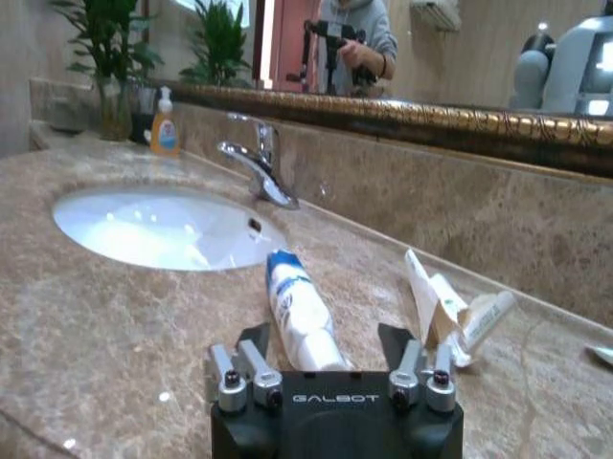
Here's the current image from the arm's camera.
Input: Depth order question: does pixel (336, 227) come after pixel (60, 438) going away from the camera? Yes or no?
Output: Yes.
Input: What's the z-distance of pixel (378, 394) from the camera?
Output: 13.5 centimetres.
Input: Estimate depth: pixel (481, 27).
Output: 255.3 centimetres.
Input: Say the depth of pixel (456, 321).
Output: 25.9 centimetres.
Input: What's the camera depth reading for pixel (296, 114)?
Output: 70.1 centimetres.
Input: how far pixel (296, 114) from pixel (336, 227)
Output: 24.5 centimetres.
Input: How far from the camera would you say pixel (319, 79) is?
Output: 162.3 centimetres.
